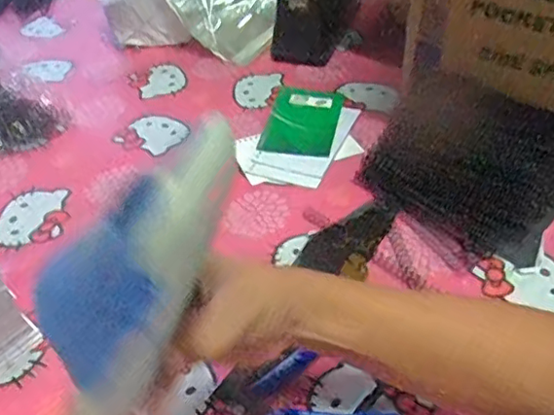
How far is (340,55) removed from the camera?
0.792 meters

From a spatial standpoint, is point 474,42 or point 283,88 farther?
point 283,88

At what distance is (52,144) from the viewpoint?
0.704 meters

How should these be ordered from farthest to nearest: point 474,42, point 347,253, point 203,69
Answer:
point 203,69
point 474,42
point 347,253

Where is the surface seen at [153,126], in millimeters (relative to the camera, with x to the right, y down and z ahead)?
(-147, -96, 710)

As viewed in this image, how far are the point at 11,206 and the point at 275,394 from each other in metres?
0.354

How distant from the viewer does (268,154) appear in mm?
646

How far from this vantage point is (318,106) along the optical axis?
2.348 feet

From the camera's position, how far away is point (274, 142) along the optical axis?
65.7 centimetres

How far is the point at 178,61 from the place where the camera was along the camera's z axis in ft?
2.693

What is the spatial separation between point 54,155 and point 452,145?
1.547 feet

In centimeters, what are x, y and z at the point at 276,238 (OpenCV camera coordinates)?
(-0.1, 2.9, 56.2)

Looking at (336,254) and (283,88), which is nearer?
(336,254)

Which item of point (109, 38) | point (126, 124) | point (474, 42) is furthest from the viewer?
point (109, 38)

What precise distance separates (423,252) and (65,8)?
2.414ft

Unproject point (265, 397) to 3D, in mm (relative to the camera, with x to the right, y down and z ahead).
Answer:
(-8, 137, 438)

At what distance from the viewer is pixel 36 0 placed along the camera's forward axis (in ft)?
3.224

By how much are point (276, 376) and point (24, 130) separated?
432 millimetres

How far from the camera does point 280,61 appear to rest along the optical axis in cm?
81.4

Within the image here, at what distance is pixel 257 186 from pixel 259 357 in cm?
28.7

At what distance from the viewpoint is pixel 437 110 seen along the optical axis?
734mm

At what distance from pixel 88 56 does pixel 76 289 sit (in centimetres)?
69.6

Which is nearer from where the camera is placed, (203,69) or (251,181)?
(251,181)
